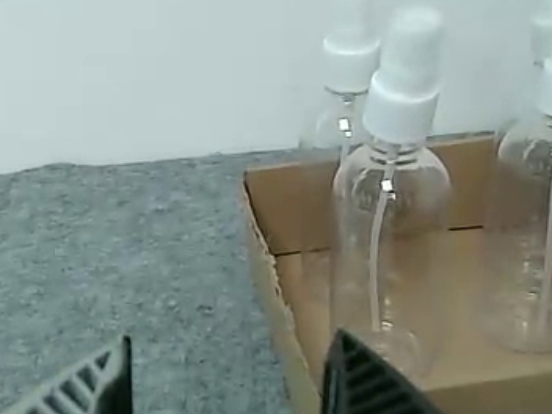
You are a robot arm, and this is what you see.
Find the depth of the surface at 250,65.
A. 11 inches B. 19 inches
B
From the camera's point of view, is the surface at 22,14 more than 30 inches away?
A. No B. Yes
A
Distance of the surface at 226,43 from the lens?
A. 36 inches B. 140 inches C. 71 inches D. 18 inches
D
